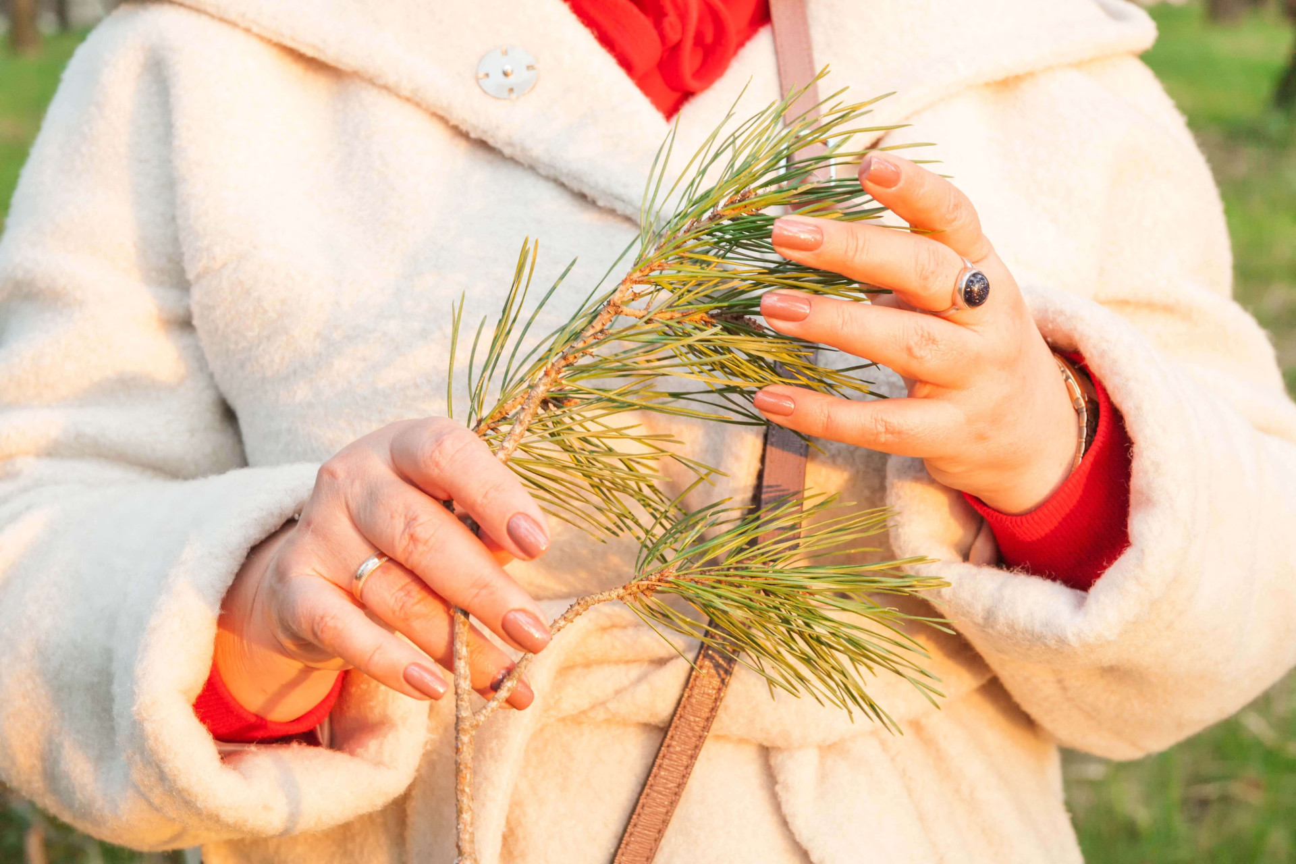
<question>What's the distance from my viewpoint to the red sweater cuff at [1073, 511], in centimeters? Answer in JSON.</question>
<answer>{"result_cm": 50.4}</answer>
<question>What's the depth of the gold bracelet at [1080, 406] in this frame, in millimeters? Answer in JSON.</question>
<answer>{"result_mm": 505}</answer>
